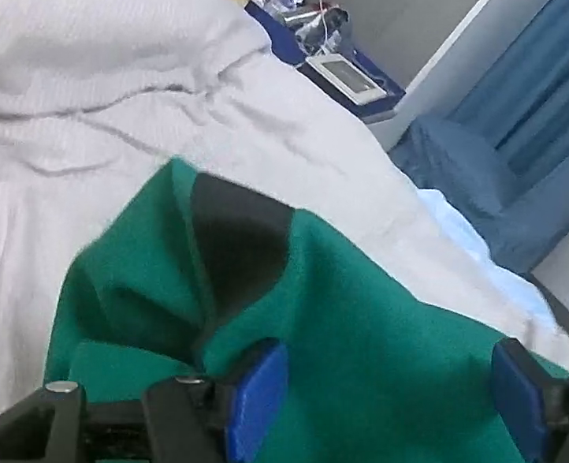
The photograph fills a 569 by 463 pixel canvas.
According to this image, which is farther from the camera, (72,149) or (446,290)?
(446,290)

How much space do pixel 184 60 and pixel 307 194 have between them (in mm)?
193

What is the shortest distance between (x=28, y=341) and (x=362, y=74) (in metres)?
1.069

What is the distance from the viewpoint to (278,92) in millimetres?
666

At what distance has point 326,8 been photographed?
1.349 m

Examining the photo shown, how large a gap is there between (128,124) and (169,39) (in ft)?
0.355

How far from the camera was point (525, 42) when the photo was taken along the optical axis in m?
1.905

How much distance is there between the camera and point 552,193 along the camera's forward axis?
1.365 m

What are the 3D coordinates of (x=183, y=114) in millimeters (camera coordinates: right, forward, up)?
(-103, 578, 115)

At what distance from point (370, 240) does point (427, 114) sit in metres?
1.185

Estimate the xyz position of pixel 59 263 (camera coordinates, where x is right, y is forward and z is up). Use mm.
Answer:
(-148, 366, -21)

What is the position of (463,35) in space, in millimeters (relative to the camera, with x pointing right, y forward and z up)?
(424, 1332, 479)

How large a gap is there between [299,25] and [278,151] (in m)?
0.761

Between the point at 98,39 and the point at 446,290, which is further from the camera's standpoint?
the point at 446,290

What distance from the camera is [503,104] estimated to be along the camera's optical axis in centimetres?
201.6

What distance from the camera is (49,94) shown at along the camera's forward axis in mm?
467

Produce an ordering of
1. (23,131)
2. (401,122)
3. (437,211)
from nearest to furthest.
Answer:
(23,131), (437,211), (401,122)

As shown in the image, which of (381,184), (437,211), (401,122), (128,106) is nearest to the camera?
(128,106)

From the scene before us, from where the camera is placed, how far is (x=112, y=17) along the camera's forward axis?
0.499 metres

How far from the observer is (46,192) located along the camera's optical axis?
16.22 inches

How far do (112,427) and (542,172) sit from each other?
2.059 metres

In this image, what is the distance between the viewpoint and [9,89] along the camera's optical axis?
0.431 m
